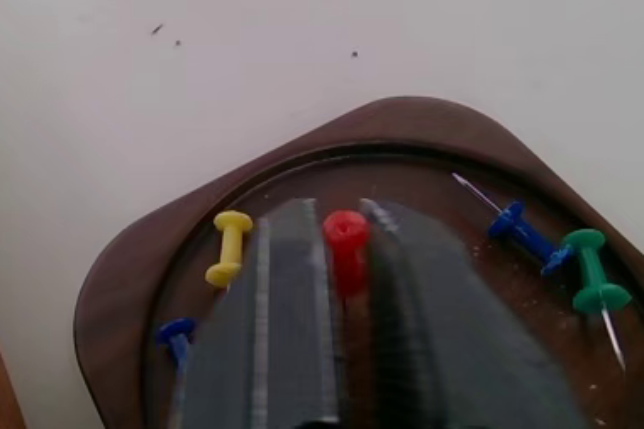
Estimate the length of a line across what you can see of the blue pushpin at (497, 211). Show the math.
True span ≈ 2.6 cm
Endpoints: (453, 173), (560, 267)
Apparent span = sqrt((560 - 453)^2 + (267 - 173)^2) = 142 px
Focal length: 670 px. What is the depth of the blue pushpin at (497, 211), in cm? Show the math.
Distance from the camera = focal length * true span / apparent span = 670 * 2.6 / 142 = 12.3 cm
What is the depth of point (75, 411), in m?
0.115
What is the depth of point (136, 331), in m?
0.113
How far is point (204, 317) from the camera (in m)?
0.113
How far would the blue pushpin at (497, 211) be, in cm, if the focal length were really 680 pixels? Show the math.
Distance from the camera = focal length * true span / apparent span = 680 * 2.6 / 142 = 12.5 cm
